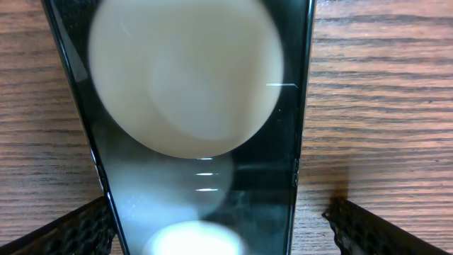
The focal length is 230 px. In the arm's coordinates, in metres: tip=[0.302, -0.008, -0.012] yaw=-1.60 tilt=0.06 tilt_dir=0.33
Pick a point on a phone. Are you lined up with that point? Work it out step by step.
Phone: at (191, 127)
Going straight down, the gripper lands at: (224, 209)
Error right in the image ≈ -0.011 m
Error up in the image ≈ 0.038 m
Image right, in the arm's axes = (cos(yaw), sin(yaw)) = (cos(-1.60), sin(-1.60)) = (-0.029, -1.000)
Image up, in the arm's axes = (-sin(yaw), cos(yaw)) = (1.000, -0.029)
Move = error right × image right + error up × image up = -0.011 × (-0.029, -1.000) + 0.038 × (1.000, -0.029) = (0.038, 0.010) m
Goal = tip + move = (0.302, -0.008) + (0.038, 0.010) = (0.340, 0.002) m
Length of the move = √(0.038² + 0.010²) = 0.039 m
Lined up (within 0.02 m)? 0.039 ≥ 0.02, so no
